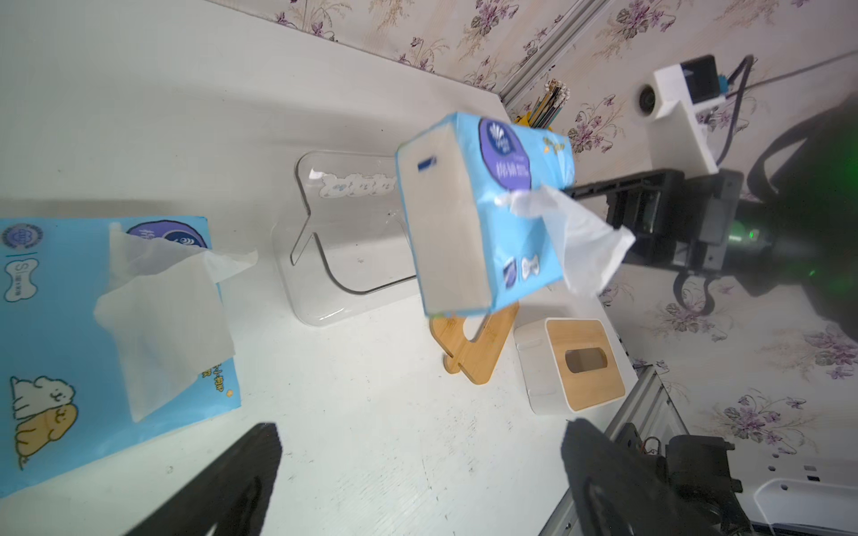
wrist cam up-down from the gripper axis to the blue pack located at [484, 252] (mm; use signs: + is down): -31
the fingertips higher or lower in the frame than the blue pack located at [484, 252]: lower
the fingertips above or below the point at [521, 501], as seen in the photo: above
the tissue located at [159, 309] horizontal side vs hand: left
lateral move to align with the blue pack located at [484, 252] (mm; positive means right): 28
